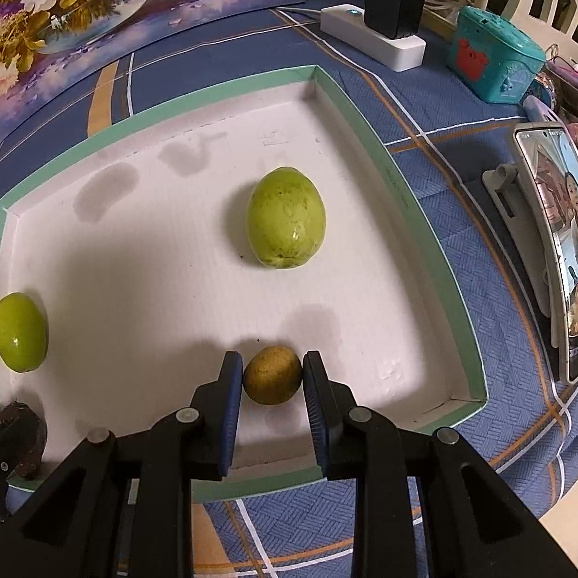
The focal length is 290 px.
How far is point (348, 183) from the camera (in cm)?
16.4
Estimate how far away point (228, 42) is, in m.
0.234
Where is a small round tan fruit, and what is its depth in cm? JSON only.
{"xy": [273, 375], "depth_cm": 11.4}
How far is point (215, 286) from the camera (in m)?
0.153
